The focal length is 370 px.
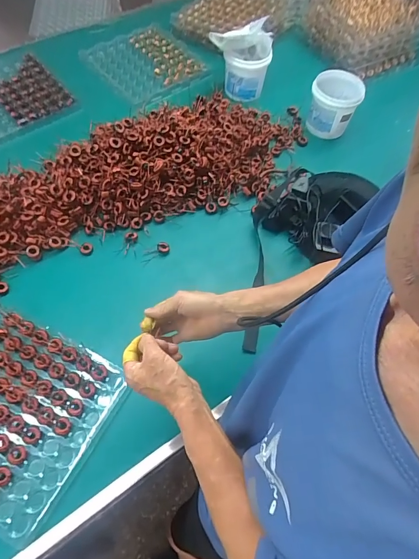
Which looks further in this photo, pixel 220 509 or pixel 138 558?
pixel 138 558

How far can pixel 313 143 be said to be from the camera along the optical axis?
98.2 cm

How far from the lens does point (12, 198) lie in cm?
75.2

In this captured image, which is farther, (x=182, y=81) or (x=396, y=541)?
(x=182, y=81)

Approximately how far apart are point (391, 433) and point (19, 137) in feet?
3.431

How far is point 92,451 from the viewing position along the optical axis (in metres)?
0.584

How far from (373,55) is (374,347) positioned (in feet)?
4.070

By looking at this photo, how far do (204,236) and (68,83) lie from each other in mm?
622

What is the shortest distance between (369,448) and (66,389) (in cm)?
55.7

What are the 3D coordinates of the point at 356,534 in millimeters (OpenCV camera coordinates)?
(78, 134, 193)

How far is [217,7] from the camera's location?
1.206 metres

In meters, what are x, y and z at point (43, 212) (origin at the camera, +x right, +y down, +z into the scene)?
(-0.344, -0.138, 0.758)

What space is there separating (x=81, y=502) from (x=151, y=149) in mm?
692

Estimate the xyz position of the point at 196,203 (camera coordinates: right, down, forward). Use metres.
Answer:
(-0.031, -0.176, 0.854)

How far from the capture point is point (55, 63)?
1.037 m

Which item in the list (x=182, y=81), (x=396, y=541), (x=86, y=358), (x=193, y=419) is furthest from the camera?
(x=182, y=81)

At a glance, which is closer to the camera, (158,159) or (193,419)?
(193,419)

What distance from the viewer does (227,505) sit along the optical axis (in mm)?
392

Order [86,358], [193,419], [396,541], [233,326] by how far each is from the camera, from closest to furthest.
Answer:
[396,541], [193,419], [233,326], [86,358]

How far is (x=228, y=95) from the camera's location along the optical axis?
1049 mm

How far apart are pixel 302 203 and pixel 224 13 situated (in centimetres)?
79.4

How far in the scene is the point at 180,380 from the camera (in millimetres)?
458

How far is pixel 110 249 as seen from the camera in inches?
30.86
